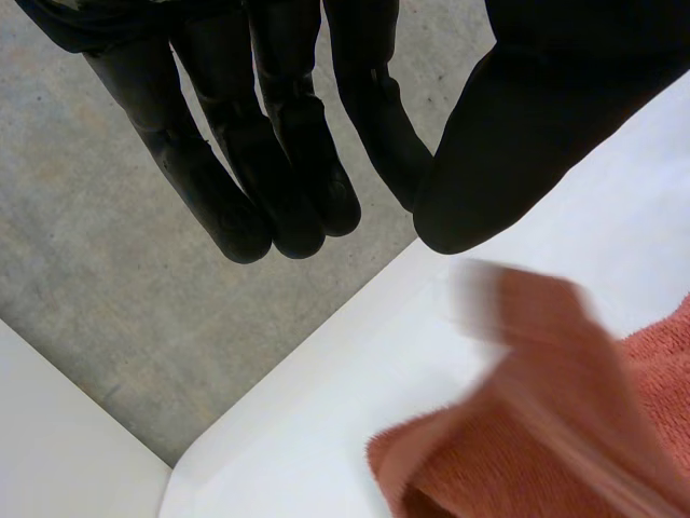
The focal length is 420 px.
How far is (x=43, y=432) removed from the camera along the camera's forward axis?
471 mm

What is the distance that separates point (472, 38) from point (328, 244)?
40.3 centimetres

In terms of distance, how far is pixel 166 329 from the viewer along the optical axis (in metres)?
0.611

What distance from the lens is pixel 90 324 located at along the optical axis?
58.8 centimetres

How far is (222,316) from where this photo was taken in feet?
2.056

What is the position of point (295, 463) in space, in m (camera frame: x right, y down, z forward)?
(-0.044, 0.176, 0.370)

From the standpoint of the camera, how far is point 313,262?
0.649 meters

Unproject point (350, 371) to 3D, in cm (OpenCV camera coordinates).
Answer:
(0.5, 11.6, 45.2)

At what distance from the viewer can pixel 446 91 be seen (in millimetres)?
671

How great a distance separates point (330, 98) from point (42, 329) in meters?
0.520

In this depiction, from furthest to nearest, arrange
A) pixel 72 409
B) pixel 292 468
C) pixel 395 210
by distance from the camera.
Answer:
pixel 395 210, pixel 72 409, pixel 292 468

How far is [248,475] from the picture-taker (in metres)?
0.415

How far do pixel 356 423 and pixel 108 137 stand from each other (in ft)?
1.632

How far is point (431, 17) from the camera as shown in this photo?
25.70 inches

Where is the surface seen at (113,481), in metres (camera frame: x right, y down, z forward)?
(-0.277, 0.262, 0.500)

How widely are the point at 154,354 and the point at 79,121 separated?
13.19 inches

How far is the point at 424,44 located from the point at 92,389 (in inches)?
27.93

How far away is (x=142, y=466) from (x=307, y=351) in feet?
0.879

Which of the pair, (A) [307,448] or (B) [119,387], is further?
(B) [119,387]

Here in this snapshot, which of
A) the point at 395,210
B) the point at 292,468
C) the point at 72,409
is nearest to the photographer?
the point at 292,468

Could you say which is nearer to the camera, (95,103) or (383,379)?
(383,379)

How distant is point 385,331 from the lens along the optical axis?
47.5 cm

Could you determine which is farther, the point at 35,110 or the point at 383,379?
the point at 35,110
